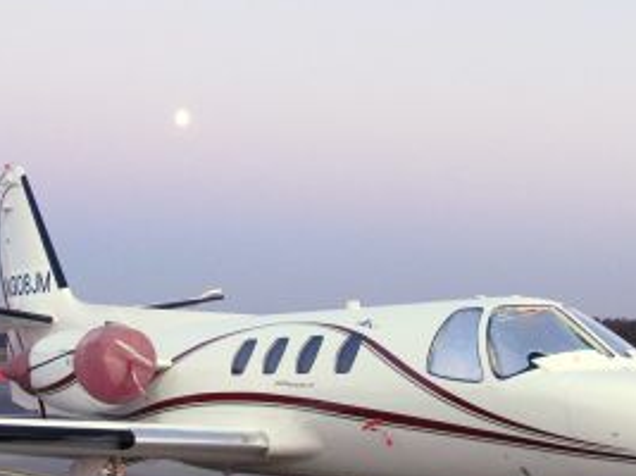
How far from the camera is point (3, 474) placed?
18.9 m

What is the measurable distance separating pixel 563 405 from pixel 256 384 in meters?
4.21

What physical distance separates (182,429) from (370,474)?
2083 mm

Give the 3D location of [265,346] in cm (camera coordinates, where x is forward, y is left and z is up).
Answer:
(1364, 60, -123)

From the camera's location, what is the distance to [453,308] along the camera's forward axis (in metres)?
11.9

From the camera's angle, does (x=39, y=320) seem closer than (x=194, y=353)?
No

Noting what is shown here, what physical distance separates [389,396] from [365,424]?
0.45 meters

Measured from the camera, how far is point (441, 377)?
37.3 feet

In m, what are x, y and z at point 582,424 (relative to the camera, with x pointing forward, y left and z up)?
(10.05, -2.17, -1.55)

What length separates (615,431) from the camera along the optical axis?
9822 millimetres

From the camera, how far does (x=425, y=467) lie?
11601 millimetres

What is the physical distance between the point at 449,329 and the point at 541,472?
5.93 feet

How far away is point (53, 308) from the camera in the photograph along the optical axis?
1751cm

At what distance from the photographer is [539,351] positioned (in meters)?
10.9

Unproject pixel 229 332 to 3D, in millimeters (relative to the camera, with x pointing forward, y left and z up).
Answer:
(14396, 1056, -1131)

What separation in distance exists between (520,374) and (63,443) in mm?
4599

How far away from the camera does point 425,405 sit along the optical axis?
1146 centimetres

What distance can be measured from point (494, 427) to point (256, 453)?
9.93ft

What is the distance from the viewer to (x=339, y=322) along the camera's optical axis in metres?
13.2
